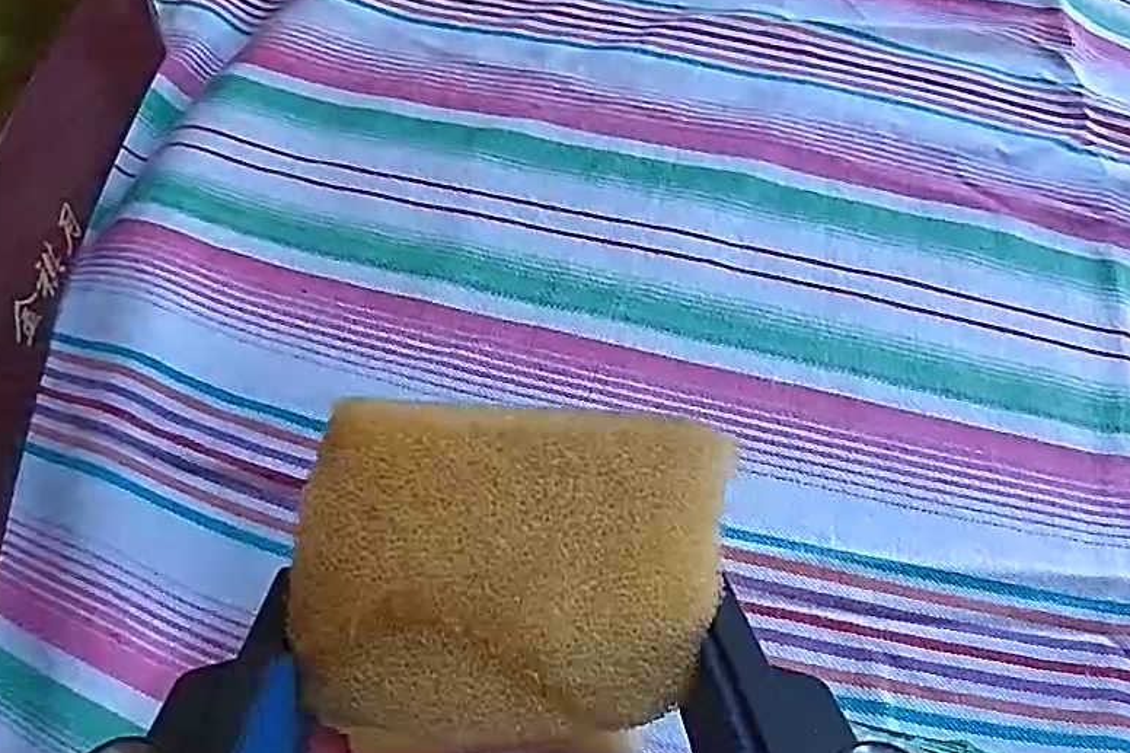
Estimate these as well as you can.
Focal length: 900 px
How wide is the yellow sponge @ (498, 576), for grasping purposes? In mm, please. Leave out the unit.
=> 51
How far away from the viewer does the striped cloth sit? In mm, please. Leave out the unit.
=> 232
